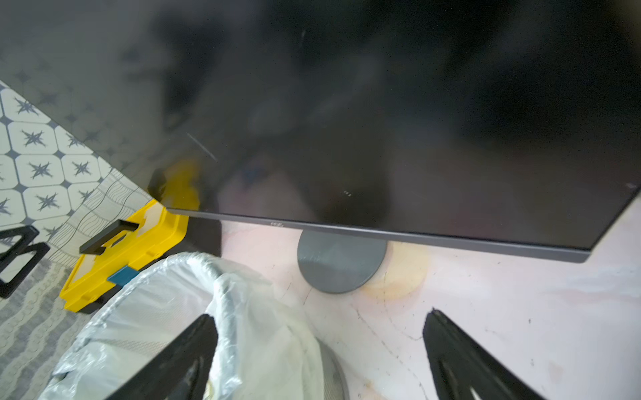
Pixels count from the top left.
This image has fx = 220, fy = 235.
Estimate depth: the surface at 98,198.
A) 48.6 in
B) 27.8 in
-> B
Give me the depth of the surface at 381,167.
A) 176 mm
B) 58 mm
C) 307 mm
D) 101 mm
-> A
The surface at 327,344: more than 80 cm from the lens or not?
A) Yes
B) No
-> B
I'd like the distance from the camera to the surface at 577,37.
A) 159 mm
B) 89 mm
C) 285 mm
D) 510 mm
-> B
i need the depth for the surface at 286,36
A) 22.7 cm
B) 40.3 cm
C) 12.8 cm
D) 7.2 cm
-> C
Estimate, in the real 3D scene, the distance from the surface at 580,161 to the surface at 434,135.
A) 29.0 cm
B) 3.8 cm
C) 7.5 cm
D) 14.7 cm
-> C
